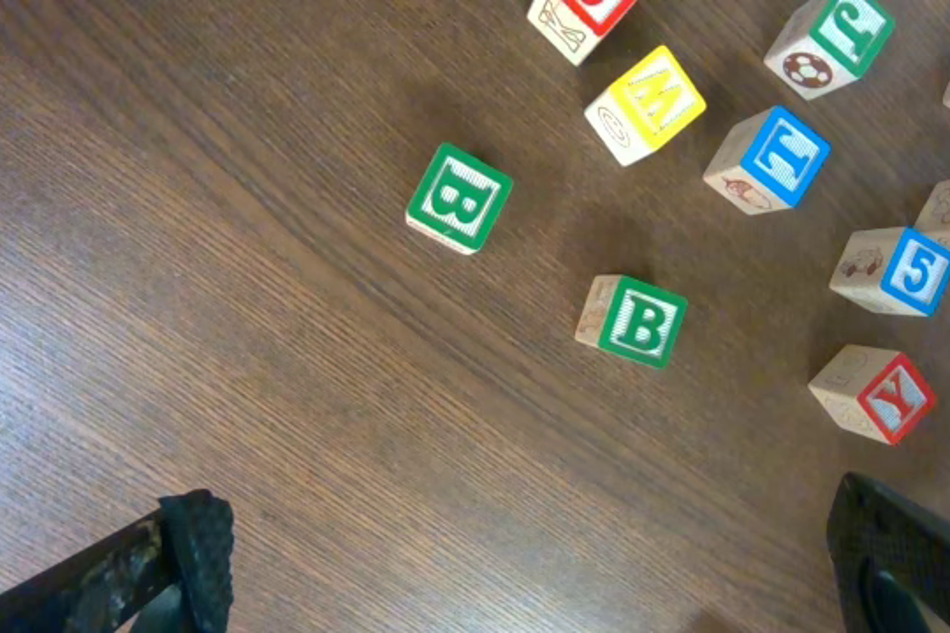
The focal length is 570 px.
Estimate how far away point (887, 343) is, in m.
0.276
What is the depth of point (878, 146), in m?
0.269
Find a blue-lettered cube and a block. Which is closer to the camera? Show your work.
Blue-lettered cube: at (896, 266), depth: about 23.9 cm
Block: at (650, 104), depth: about 21.6 cm
Compare the depths: 21.6 < 23.9
Answer: block
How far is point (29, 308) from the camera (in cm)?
21.0
